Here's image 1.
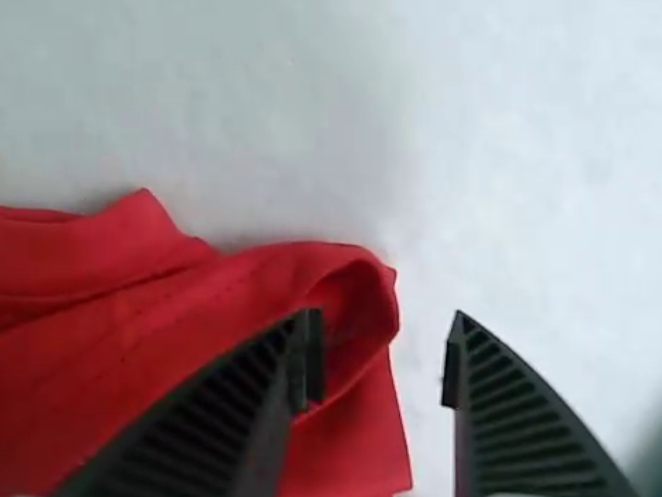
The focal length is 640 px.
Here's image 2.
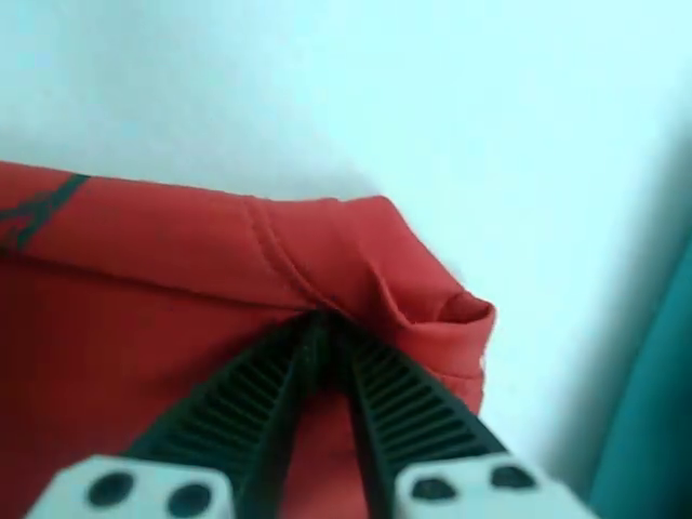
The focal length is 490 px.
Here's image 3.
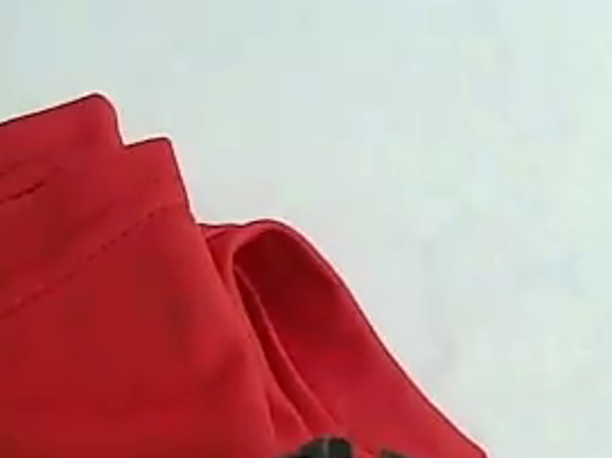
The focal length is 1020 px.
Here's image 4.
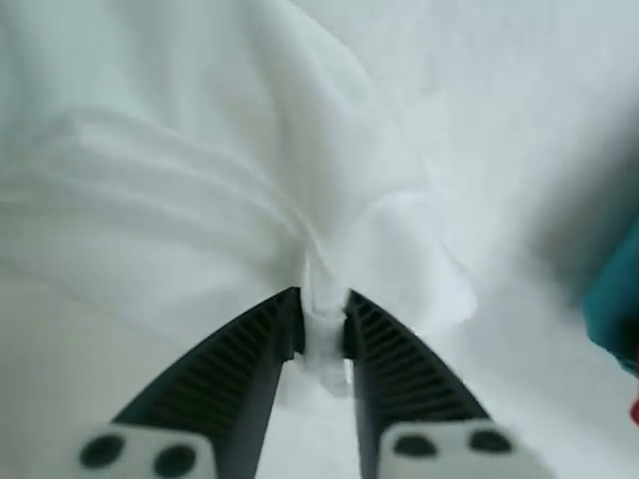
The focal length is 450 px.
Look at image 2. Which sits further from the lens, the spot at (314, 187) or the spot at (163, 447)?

spot at (314, 187)

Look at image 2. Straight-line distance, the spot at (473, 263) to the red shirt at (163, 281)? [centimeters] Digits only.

7.6

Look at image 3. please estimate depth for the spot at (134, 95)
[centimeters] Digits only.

22.9

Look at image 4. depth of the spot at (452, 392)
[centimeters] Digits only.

9.2

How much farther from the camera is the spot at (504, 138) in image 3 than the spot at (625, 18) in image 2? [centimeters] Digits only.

10.5

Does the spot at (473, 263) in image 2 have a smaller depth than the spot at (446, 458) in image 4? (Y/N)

N

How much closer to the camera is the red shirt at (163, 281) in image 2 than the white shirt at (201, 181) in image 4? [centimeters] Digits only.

2.0

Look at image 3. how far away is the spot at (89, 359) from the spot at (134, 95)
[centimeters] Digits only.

7.9

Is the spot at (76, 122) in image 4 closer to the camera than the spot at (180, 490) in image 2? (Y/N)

N

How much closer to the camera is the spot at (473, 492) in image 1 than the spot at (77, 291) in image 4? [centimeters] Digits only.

7.2

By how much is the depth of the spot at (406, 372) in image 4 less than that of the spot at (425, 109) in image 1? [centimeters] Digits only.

4.0

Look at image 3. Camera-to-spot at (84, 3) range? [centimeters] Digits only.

24.3

